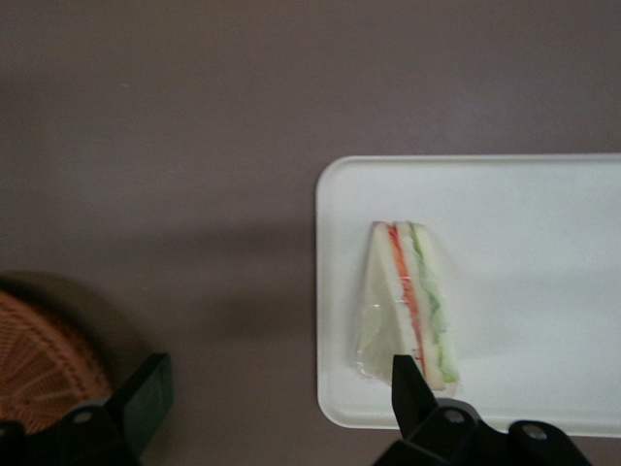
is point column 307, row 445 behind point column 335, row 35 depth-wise yes
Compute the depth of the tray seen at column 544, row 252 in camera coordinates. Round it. 35 centimetres
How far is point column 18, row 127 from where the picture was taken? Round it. 36 centimetres
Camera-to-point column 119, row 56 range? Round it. 35 centimetres
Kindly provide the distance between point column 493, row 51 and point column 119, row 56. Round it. 34 centimetres
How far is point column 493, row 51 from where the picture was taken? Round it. 33 centimetres
